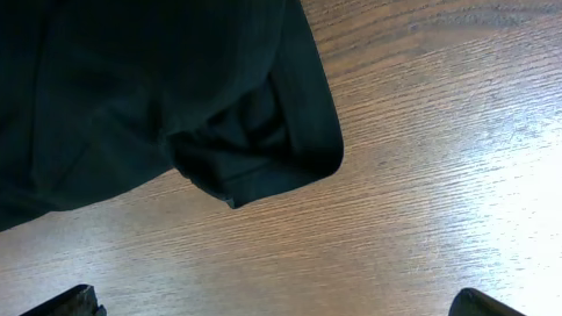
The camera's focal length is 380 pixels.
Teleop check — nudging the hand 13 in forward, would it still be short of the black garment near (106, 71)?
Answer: no
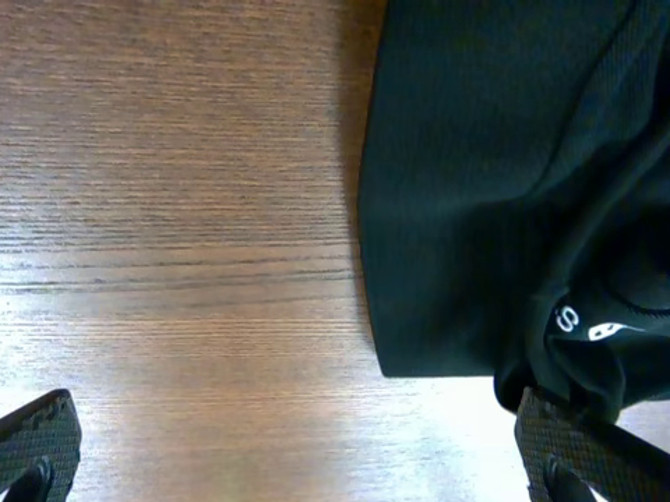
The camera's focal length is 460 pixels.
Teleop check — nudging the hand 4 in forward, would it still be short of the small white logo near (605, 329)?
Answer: no
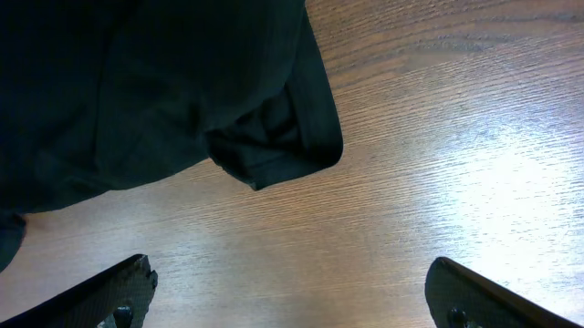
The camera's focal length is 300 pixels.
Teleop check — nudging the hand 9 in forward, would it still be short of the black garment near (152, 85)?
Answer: no
